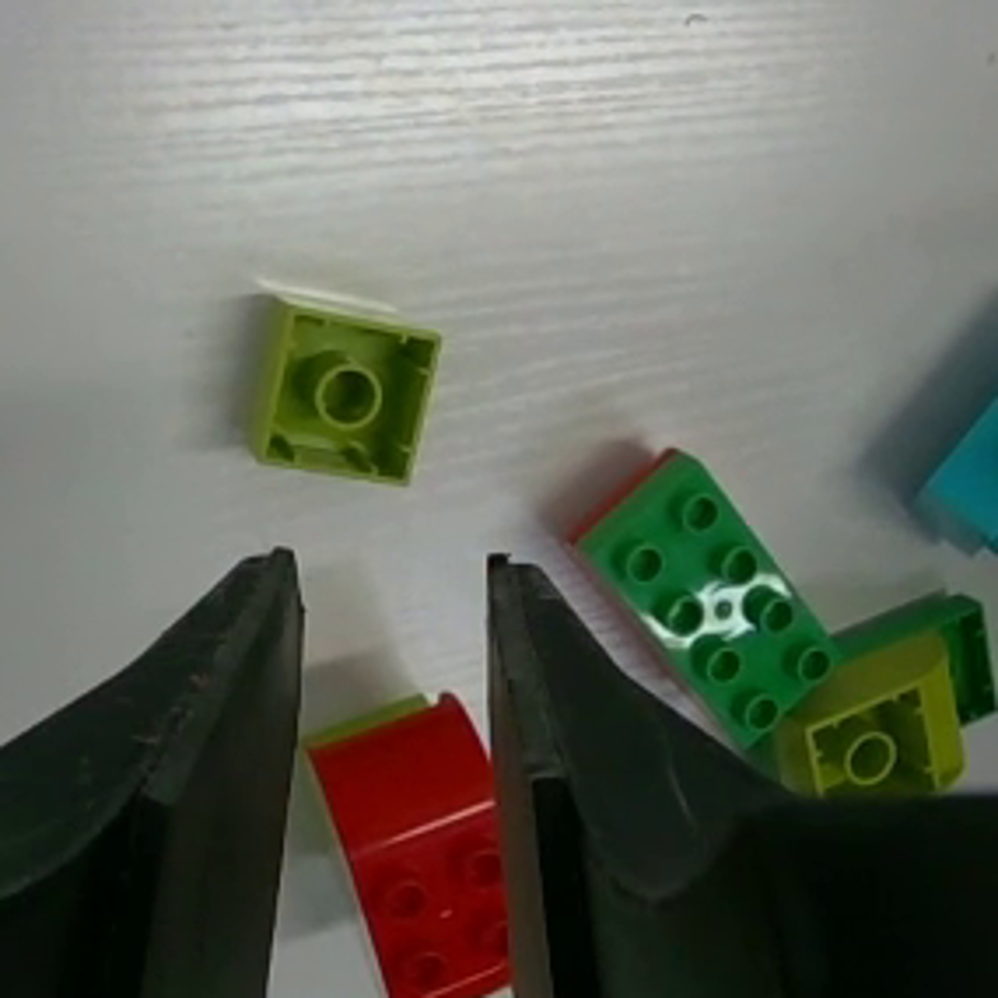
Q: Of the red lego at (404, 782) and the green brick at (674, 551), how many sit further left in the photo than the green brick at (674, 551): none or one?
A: one
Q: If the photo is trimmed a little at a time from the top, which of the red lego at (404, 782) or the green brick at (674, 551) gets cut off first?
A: the green brick
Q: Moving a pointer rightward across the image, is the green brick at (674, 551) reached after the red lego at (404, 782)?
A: yes
